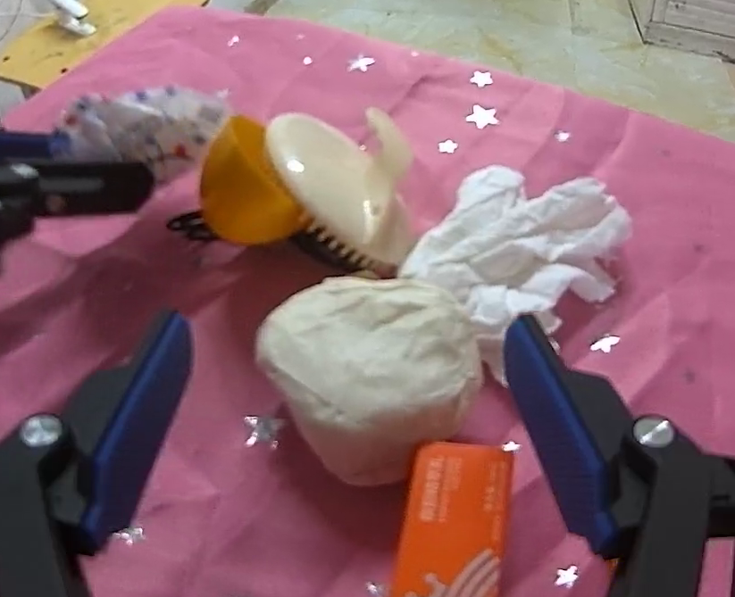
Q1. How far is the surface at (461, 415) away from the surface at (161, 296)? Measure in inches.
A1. Approx. 4.6 inches.

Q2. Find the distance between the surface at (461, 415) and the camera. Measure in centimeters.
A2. Approx. 13.3 centimeters.

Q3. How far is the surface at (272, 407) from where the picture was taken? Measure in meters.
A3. Approx. 0.164 meters.

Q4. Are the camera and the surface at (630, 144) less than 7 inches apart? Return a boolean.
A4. False

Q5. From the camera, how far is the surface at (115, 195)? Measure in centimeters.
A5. Approx. 16.0 centimeters.

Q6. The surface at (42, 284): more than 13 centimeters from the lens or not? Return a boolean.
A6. True

